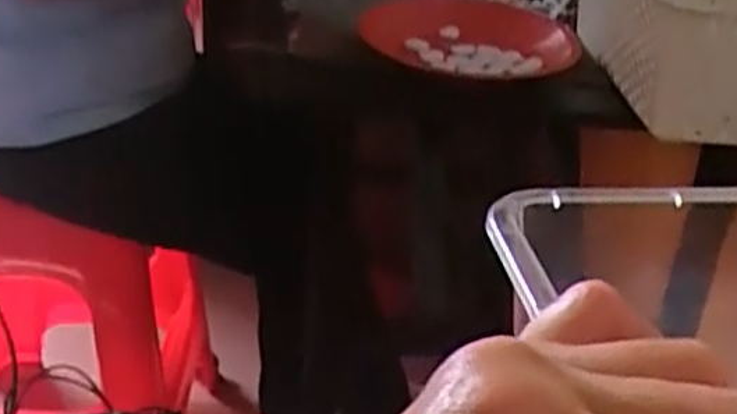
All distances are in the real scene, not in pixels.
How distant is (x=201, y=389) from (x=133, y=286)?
433 mm

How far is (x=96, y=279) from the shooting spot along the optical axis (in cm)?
119.1

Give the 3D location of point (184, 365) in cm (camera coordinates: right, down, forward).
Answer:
(-29.6, 25.6, 157.2)

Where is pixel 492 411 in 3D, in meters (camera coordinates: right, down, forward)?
(0.021, 0.035, 0.164)

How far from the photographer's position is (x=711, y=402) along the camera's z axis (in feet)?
0.594

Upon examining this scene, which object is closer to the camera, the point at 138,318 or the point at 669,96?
the point at 669,96

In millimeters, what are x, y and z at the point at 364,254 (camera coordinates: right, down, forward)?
(-5, 65, 1327)

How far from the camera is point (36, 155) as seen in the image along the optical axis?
40.74 inches

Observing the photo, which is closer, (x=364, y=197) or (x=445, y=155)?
(x=445, y=155)

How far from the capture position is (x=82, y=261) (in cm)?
114.8

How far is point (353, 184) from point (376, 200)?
6.2 cm

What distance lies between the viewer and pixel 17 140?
109.5cm

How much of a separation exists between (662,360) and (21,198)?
3.332 feet

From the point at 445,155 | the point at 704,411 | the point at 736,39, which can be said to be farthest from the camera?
the point at 445,155

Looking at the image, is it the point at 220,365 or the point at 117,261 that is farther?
the point at 220,365

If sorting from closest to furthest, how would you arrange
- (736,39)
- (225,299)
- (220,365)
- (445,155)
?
(736,39), (445,155), (225,299), (220,365)

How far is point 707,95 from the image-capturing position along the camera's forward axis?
0.725 meters

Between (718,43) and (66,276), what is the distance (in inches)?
32.13

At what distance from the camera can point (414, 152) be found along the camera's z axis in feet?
3.503

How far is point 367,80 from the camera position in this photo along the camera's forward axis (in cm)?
85.3

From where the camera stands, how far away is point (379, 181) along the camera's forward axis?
1151mm

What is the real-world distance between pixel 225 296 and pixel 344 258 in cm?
21.6

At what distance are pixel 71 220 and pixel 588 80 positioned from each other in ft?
1.905
